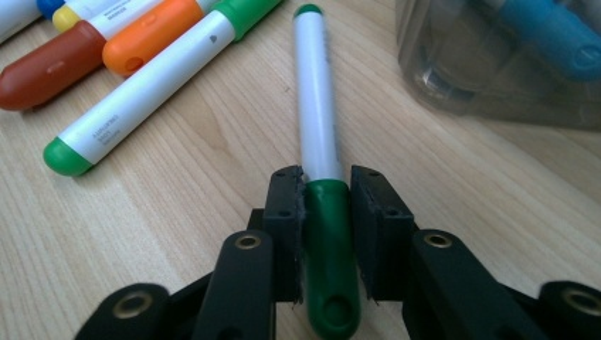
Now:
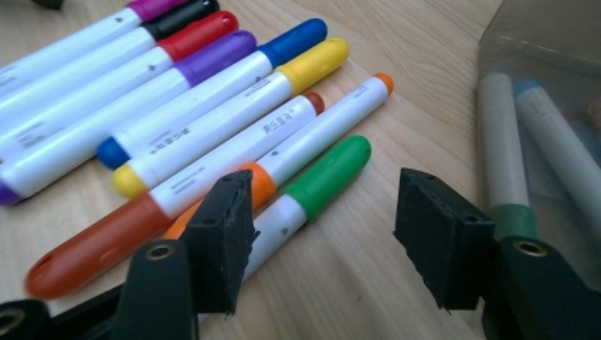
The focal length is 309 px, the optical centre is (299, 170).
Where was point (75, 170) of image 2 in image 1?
[25, 31]
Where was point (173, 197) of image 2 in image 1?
[107, 22]
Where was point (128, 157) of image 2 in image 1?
[64, 2]
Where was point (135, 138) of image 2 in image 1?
out of view
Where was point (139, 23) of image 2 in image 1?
out of view
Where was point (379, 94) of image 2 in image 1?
out of view
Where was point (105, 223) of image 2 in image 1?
[49, 44]
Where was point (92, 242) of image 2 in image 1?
[40, 58]
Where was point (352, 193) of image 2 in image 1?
[278, 17]
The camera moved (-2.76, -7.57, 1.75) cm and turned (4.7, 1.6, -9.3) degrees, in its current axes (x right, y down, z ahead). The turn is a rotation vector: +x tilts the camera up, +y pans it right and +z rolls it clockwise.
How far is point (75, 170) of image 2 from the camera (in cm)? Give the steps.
In image 1: (25, 31)
Lens distortion: small
Corrected for the turn = (25, 31) rotated by (-4.7, -1.6, 9.3) degrees = (44, 16)
Shift in y = 16 - 170 = -154 px
Pixels from centre = 16 - 170 = -154 px
Depth = (focal length * move down - pixels from centre * move ahead) / shift = (309 * (-7.57) - (-154) * 1.75) / (-154) = (-2339.13 - (-269.5)) / (-154) = -2069.63 / (-154) = 13.4 cm
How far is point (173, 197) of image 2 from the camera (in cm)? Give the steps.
In image 1: (107, 22)
Lens distortion: small
Corrected for the turn = (107, 22) rotated by (-4.7, -1.6, 9.3) degrees = (127, 21)
Shift in y = 21 - 197 = -176 px
Pixels from centre = 21 - 170 = -149 px
Depth = (focal length * move down - pixels from centre * move ahead) / shift = (309 * (-7.57) - (-149) * 1.75) / (-176) = (-2339.13 - (-260.75)) / (-176) = -2078.38 / (-176) = 11.8 cm
